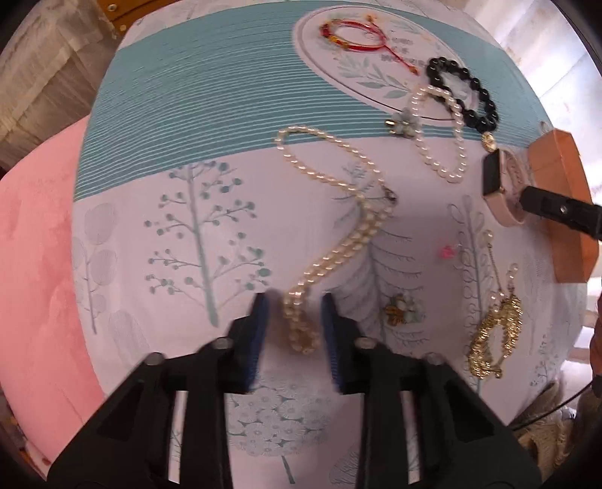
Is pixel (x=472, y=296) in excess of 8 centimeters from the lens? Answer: yep
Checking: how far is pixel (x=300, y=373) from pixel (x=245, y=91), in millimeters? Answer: 201 millimeters
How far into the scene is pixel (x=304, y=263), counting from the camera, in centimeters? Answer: 13.2 centimeters
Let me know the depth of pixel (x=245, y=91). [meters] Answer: 0.149 meters
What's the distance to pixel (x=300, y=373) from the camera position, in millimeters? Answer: 123 millimeters
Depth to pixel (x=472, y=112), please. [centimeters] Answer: 13.7 centimeters
